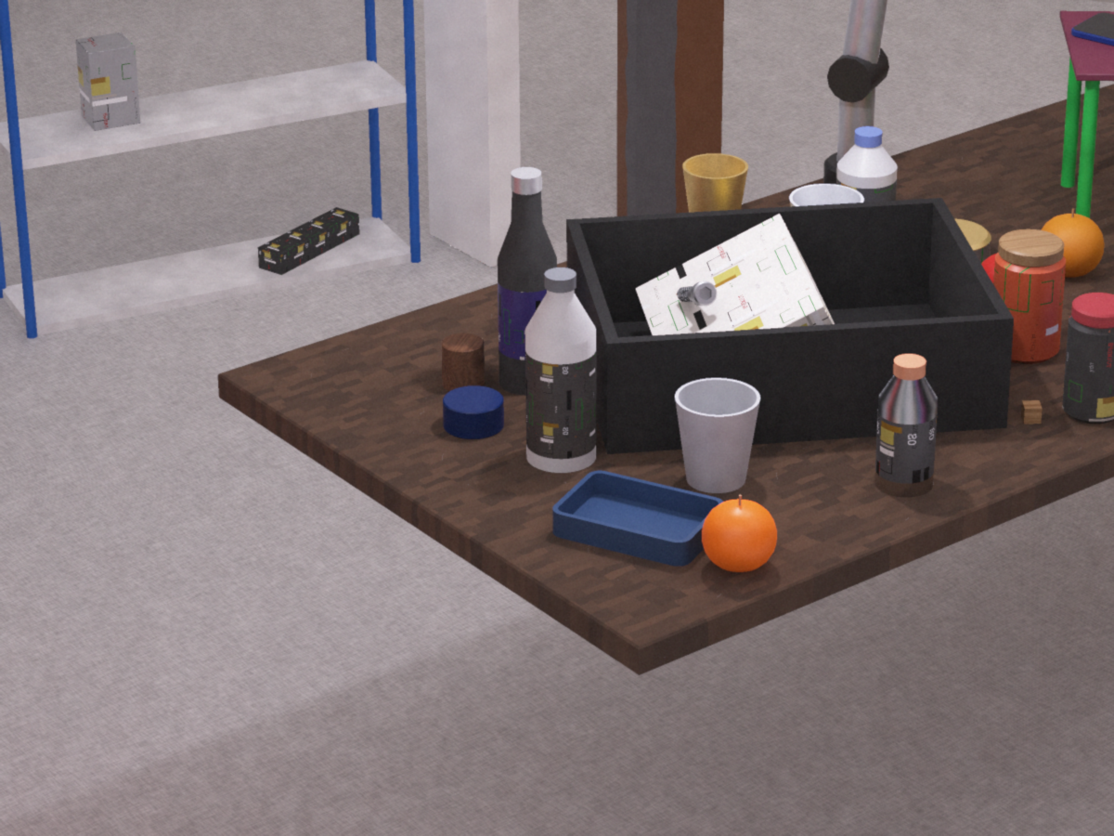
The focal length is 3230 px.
**distance camera the jar @ (1032, 291)
Measure in m. Answer in a sentence.**
From the lens, the jar @ (1032, 291) is about 3.29 m away.

**how far past the spot at (687, 465) is the cup @ (715, 182), depth-wise
Measure in m. Answer in a sentence.**
Depth-wise, the cup @ (715, 182) exceeds the spot at (687, 465) by 0.48 m.

**How far do you reckon the bolt @ (698, 293) is from the bottle @ (521, 276)? Measure in m. Answer in a sentence.**
Measured in 3D, the distance from the bolt @ (698, 293) to the bottle @ (521, 276) is 0.18 m.

**Is the gap between the camera and the bolt @ (698, 293) smaller than 2 m? (Y/N)**
N

